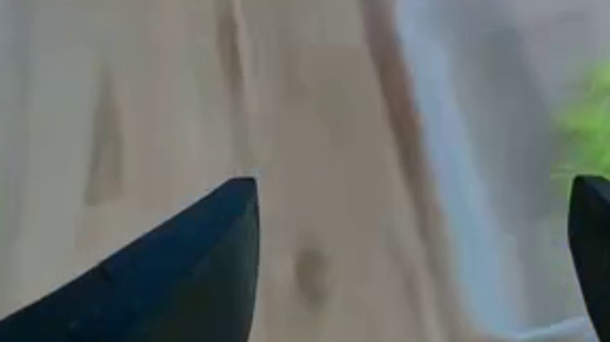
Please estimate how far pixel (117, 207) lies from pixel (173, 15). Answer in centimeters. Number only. 15
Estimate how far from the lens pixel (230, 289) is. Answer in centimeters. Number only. 9
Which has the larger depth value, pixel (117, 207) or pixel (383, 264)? pixel (117, 207)
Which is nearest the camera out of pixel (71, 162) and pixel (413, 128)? pixel (413, 128)
